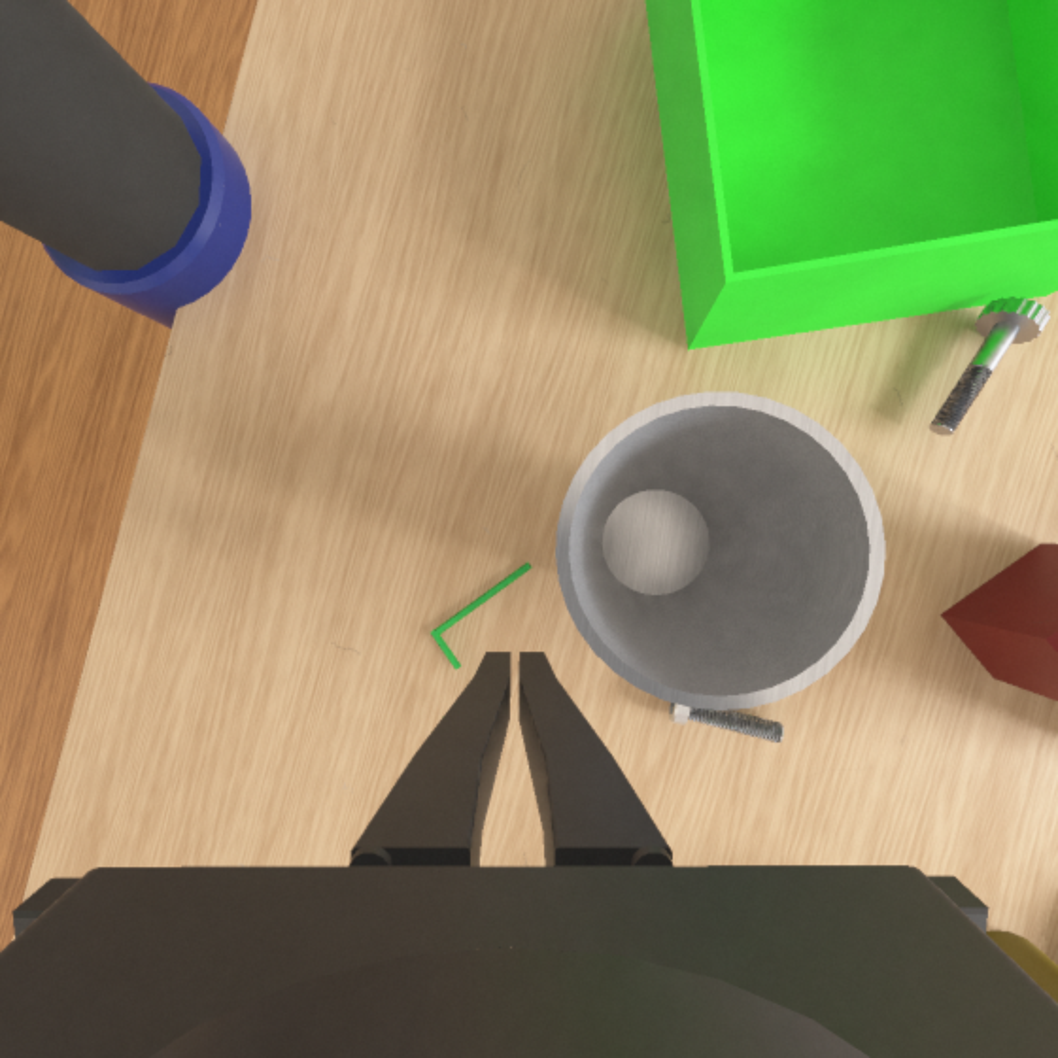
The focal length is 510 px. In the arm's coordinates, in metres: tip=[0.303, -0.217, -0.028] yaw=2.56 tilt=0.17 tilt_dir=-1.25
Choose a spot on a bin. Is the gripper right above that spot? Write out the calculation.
Bin: at (856, 159)
Where the gripper would land: (534, 632)
Error right in the image ≈ 0.121 m
Error up in the image ≈ 0.187 m
Image right, in the arm's axes = (cos(yaw), sin(yaw)) = (cos(2.56), sin(2.56)) = (-0.836, 0.549)
Image up, in the arm's axes = (-sin(yaw), cos(yaw)) = (-0.549, -0.836)
Move = error right × image right + error up × image up = 0.121 × (-0.836, 0.549) + 0.187 × (-0.549, -0.836) = (-0.204, -0.090) m
New position = tip + move = (0.303, -0.217) + (-0.204, -0.090) = (0.099, -0.307) m
Length of the move = √((-0.204)² + (-0.090)²) = 0.223 m
Lined up (within 0.02 m)? 0.223 ≥ 0.02, so no
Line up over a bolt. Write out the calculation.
Bolt: at (730, 722)
Where the gripper would land: (534, 632)
Error right in the image ≈ 0.076 m
Error up in the image ≈ -0.029 m
Image right, in the arm's axes = (cos(yaw), sin(yaw)) = (cos(2.56), sin(2.56)) = (-0.836, 0.549)
Image up, in the arm's axes = (-sin(yaw), cos(yaw)) = (-0.549, -0.836)
Move = error right × image right + error up × image up = 0.076 × (-0.836, 0.549) + (-0.029) × (-0.549, -0.836) = (-0.048, 0.066) m
New position = tip + move = (0.303, -0.217) + (-0.048, 0.066) = (0.255, -0.151) m
Length of the move = √((-0.048)² + 0.066²) = 0.082 m
Already lined up (within 0.02 m)? 0.082 ≥ 0.02, so no
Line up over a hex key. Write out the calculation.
Hex key: at (473, 607)
Where the gripper would land: (534, 632)
Error right in the image ≈ -0.026 m
Error up in the image ≈ 0.010 m
Image right, in the arm's axes = (cos(yaw), sin(yaw)) = (cos(2.56), sin(2.56)) = (-0.836, 0.549)
Image up, in the arm's axes = (-sin(yaw), cos(yaw)) = (-0.549, -0.836)
Move = error right × image right + error up × image up = -0.026 × (-0.836, 0.549) + 0.010 × (-0.549, -0.836) = (0.016, -0.023) m
New position = tip + move = (0.303, -0.217) + (0.016, -0.023) = (0.319, -0.240) m
Length of the move = √(0.016² + (-0.023)²) = 0.028 m
Already lined up (within 0.02 m)? 0.028 ≥ 0.02, so no
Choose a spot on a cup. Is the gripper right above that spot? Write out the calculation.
Cup: at (720, 550)
Where the gripper would land: (534, 632)
Error right in the image ≈ 0.070 m
Error up in the image ≈ 0.036 m
Image right, in the arm's axes = (cos(yaw), sin(yaw)) = (cos(2.56), sin(2.56)) = (-0.836, 0.549)
Image up, in the arm's axes = (-sin(yaw), cos(yaw)) = (-0.549, -0.836)
Move = error right × image right + error up × image up = 0.070 × (-0.836, 0.549) + 0.036 × (-0.549, -0.836) = (-0.078, 0.008) m
New position = tip + move = (0.303, -0.217) + (-0.078, 0.008) = (0.225, -0.209) m
Length of the move = √((-0.078)² + 0.008²) = 0.078 m
Lined up (within 0.02 m)? 0.078 ≥ 0.02, so no
